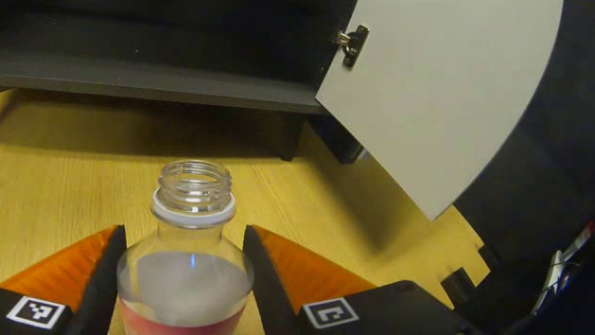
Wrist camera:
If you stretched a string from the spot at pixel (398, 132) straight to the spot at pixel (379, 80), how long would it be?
6.4 centimetres
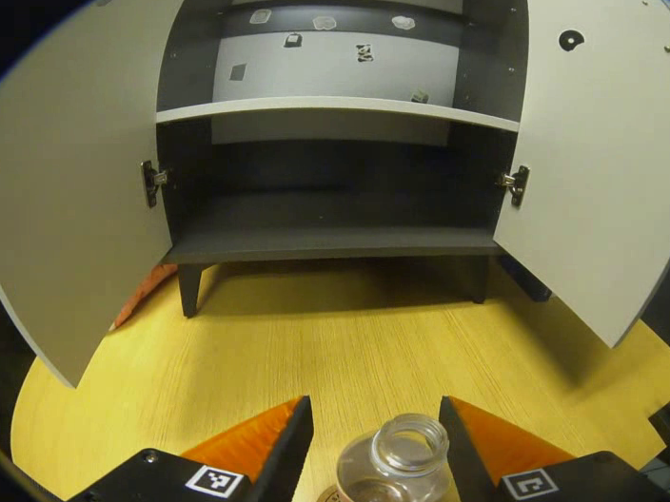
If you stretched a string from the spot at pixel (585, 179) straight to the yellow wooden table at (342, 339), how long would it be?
34.1 centimetres
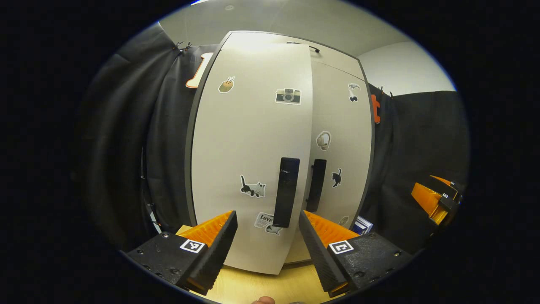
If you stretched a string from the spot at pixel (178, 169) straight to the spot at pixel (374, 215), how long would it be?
115.0 centimetres
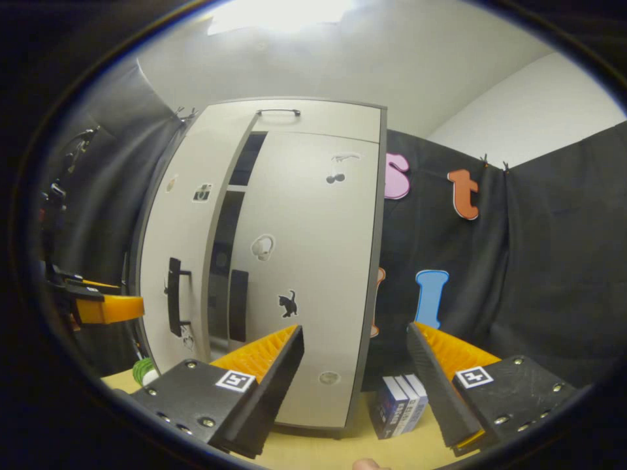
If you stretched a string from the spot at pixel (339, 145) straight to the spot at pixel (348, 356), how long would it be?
50.6 centimetres
